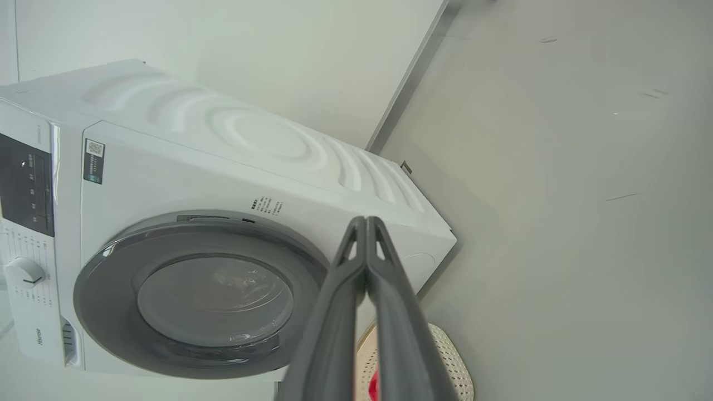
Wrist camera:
Tell me if the white washing machine at column 184, row 139 is beyond 800 mm from the camera. no
Give me the depth of the point at column 256, row 354. Its depth is about 676 mm.
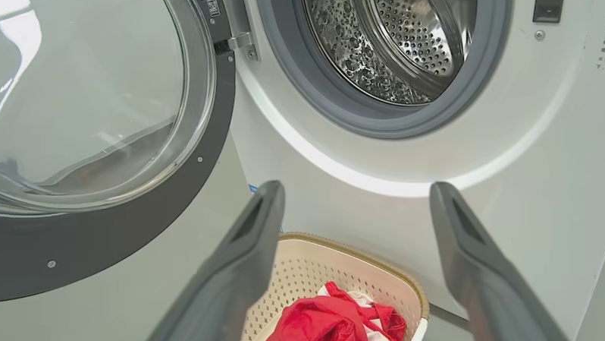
Tell me if the point at column 375, row 193 is beyond 270 mm from the camera. yes
Give me the depth of the point at column 415, row 320. Its depth is about 472 mm.
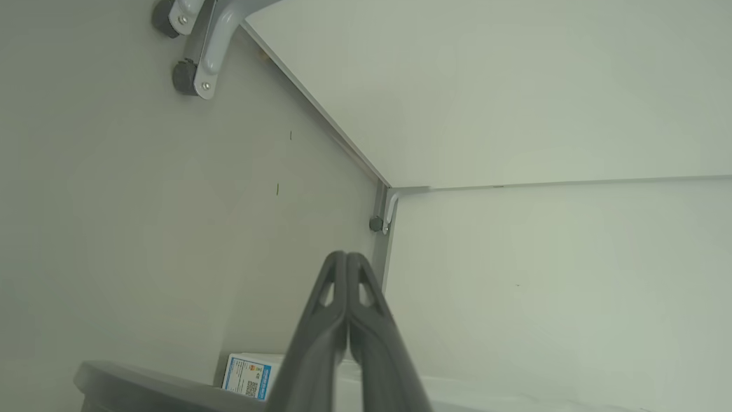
Tell me if the point at column 147, row 341 is beyond 290 mm from the camera. yes
Give me the depth of the point at column 182, row 353. Its depth is about 526 mm.
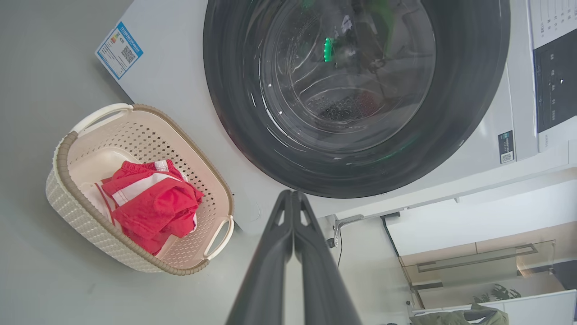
Tell me if the point at column 48, row 49 is beyond 230 mm from the camera. yes
Give me the depth of the point at column 310, row 151. Its depth is about 462 mm.
